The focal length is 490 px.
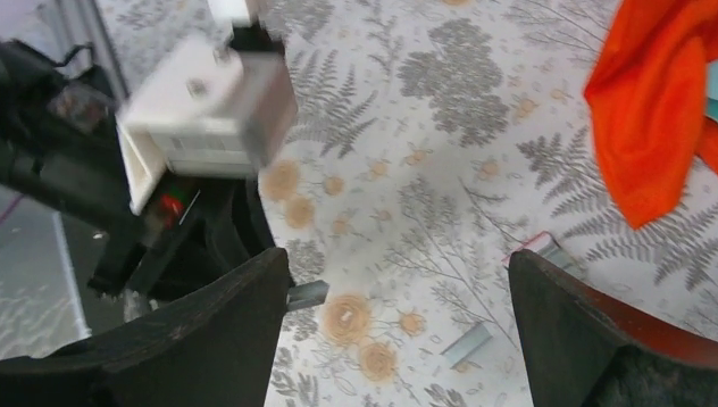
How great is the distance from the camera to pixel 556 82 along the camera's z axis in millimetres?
379

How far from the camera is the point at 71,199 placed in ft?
0.713

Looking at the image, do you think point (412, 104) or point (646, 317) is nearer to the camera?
point (646, 317)

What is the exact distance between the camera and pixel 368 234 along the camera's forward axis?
0.406 metres

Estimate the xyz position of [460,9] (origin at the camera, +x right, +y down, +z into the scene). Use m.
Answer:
(0.093, -0.177, 0.441)

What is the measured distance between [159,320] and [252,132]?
0.274 feet

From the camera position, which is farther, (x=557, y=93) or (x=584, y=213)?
(x=557, y=93)

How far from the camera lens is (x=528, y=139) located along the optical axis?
37.5 cm

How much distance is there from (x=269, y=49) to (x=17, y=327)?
0.512m

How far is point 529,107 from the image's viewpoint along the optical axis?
15.05 inches

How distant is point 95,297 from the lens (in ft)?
1.660

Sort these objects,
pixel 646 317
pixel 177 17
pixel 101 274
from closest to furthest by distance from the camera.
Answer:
pixel 646 317, pixel 101 274, pixel 177 17

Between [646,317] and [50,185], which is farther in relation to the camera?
[50,185]

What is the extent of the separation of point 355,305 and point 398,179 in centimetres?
10.9

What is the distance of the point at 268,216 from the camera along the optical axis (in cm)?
45.5

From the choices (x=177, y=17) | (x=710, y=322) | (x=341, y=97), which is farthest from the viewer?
(x=177, y=17)

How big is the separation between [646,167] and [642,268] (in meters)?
0.069

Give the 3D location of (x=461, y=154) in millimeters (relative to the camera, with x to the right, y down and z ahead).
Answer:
(84, -40, 394)

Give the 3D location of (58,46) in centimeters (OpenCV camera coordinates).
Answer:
(-40.3, -21.2, 69.1)

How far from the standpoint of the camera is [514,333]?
1.098 ft

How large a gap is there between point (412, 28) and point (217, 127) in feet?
1.117

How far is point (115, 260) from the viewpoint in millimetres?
233

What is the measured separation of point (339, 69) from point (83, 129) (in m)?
0.295
